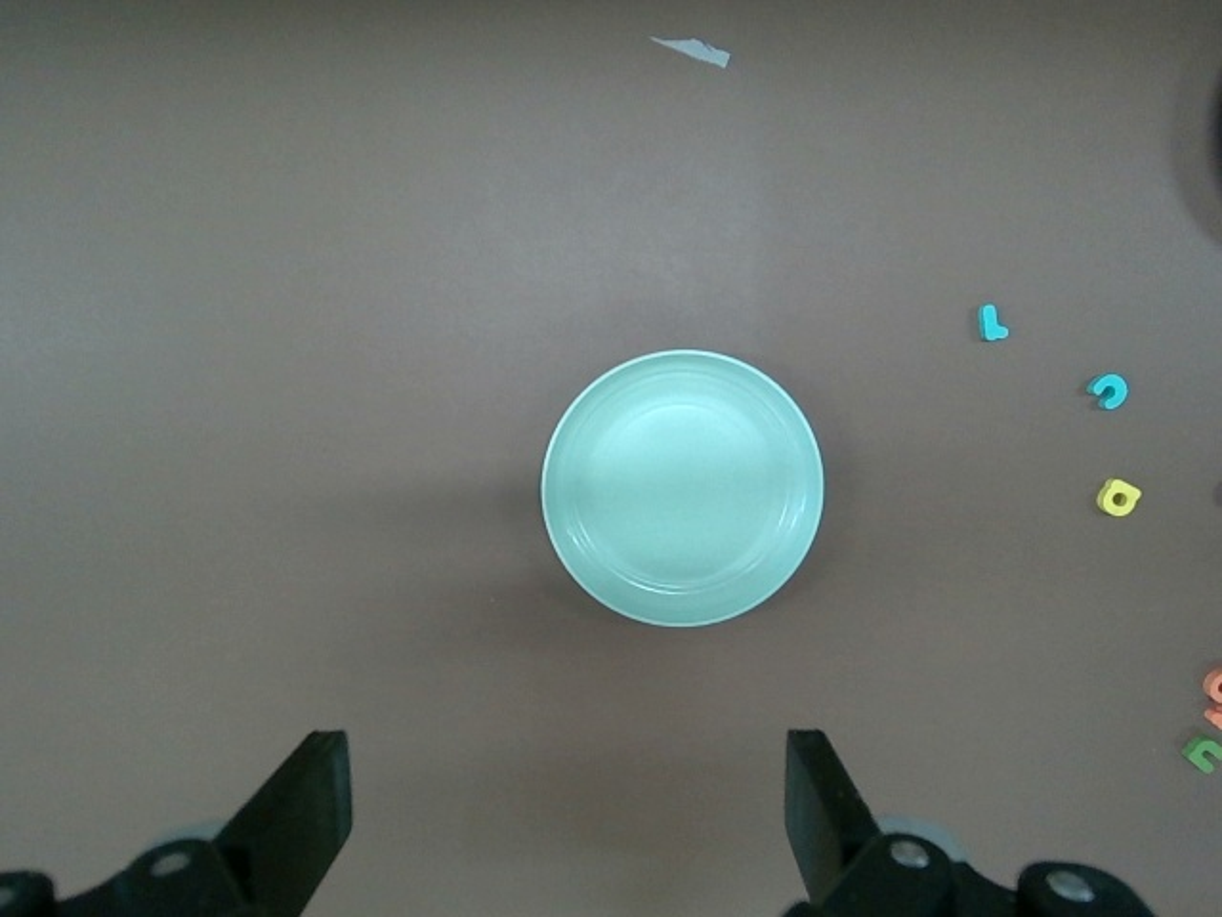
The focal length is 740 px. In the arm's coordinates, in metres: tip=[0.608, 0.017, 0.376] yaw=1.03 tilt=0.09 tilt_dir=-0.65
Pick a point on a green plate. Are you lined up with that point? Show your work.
Green plate: at (680, 467)
Spot straight below the gripper: (607, 460)
Gap right in the picture ~ 0.053 m
Gap up in the picture ~ -0.007 m
Picture right, in the arm's axes = (cos(yaw), sin(yaw)) = (cos(1.03), sin(1.03)) = (0.515, 0.857)
Picture up, in the arm's axes = (-sin(yaw), cos(yaw)) = (-0.857, 0.515)
Move = gap right * picture right + gap up * picture up = 0.053 * (0.515, 0.857) + (-0.007) * (-0.857, 0.515) = (0.033, 0.042) m
Goal = tip + move = (0.608, 0.017) + (0.033, 0.042) = (0.641, 0.059) m
Length of the move = sqrt(0.033**2 + 0.042**2) = 0.053 m
Lined up (within 0.02 m)? 0.053 >= 0.02, so no
